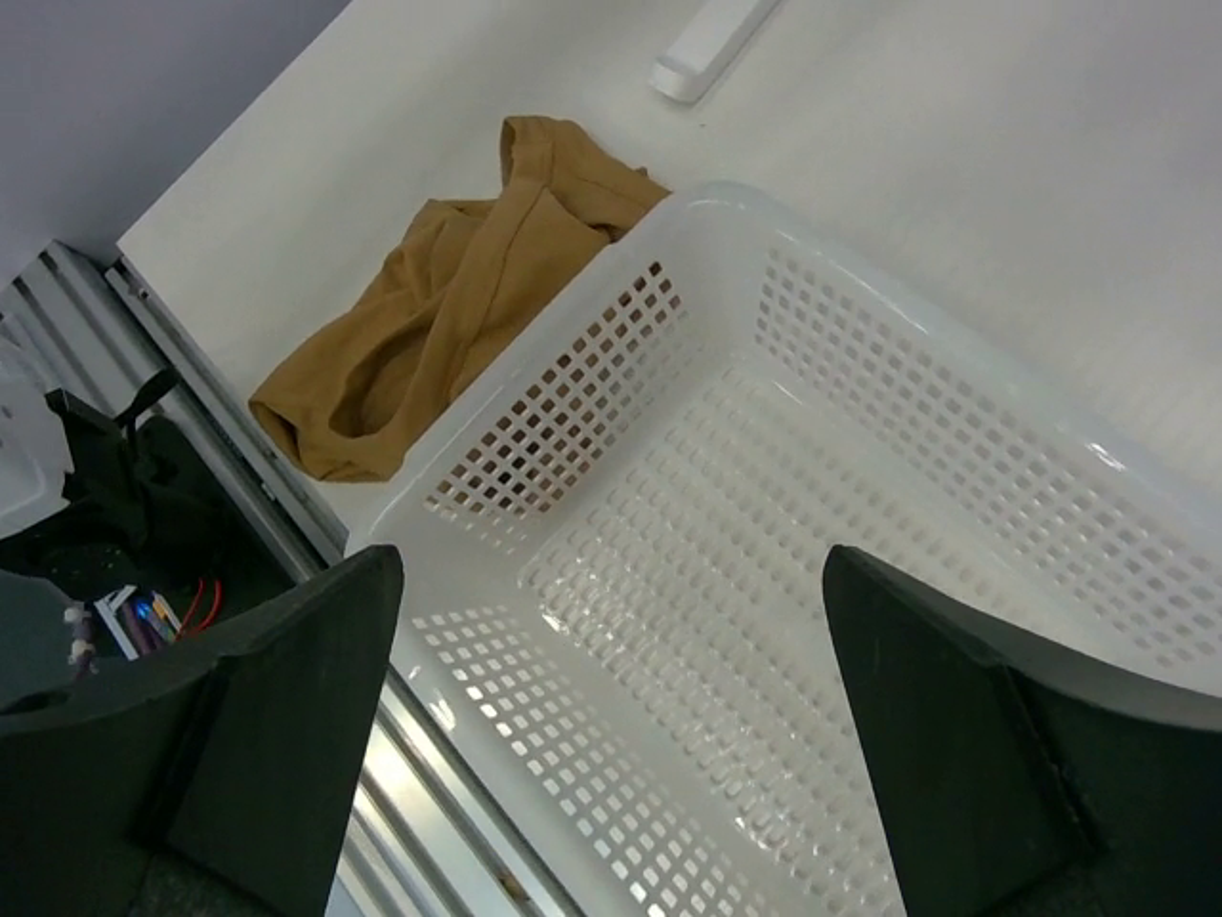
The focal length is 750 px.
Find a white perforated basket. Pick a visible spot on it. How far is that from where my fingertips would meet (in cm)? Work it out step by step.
Where the fingertips would meet: at (609, 564), depth ≈ 14.9 cm
White perforated basket: at (732, 402), depth ≈ 42.0 cm
Ahead = object depth - fingertip depth = 42.0 - 14.9 = 27.1 cm
Right of the fingertips ≈ 6.5 cm
Down from the fingertips ≈ -5.6 cm
Total distance = √(ahead² + right² + down²) = √(27.1² + 6.5² + (-5.6)²) = 28.4 cm
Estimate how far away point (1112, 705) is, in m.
0.070
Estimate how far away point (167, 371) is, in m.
0.477
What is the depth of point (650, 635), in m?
0.400
